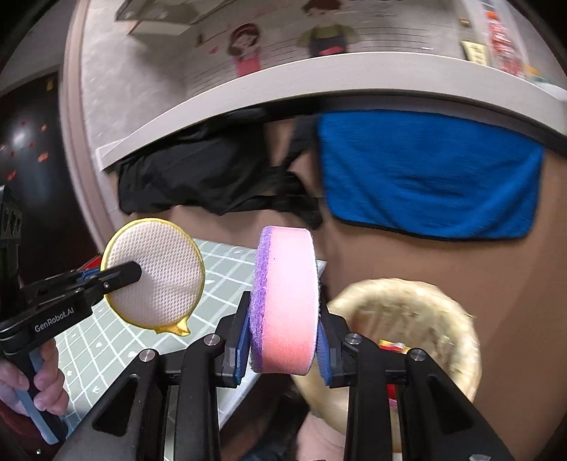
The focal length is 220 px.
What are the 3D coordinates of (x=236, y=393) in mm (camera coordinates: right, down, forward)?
(-55, 189, 201)

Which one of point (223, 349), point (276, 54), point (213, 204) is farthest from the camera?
point (276, 54)

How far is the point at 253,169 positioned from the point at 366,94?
219 millimetres

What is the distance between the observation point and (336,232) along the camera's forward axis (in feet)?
1.174

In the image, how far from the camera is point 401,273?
0.329m

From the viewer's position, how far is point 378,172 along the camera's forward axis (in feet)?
0.887

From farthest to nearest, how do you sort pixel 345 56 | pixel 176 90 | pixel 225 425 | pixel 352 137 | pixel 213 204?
1. pixel 176 90
2. pixel 213 204
3. pixel 352 137
4. pixel 345 56
5. pixel 225 425

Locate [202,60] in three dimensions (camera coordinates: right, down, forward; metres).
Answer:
(-0.435, -0.939, 0.869)

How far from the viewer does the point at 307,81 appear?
241 millimetres

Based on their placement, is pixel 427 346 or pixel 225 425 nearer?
pixel 225 425

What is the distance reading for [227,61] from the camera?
825 mm

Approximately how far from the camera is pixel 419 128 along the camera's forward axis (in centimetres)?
21.7

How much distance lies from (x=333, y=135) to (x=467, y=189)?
20.2cm

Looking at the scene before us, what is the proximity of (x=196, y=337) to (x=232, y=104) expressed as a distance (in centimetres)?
36.4

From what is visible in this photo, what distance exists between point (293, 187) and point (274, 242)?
236 mm

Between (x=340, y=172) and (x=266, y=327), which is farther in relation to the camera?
(x=340, y=172)

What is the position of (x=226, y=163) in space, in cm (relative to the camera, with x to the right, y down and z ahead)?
(-10.0, -11.8, 36.7)

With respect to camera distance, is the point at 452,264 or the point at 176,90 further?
the point at 176,90

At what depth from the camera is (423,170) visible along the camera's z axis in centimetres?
23.7

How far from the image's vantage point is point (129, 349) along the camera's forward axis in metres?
0.250

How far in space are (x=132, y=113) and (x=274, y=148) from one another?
37.50 inches

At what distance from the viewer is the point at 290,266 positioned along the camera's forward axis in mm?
93

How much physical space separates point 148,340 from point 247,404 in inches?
7.44
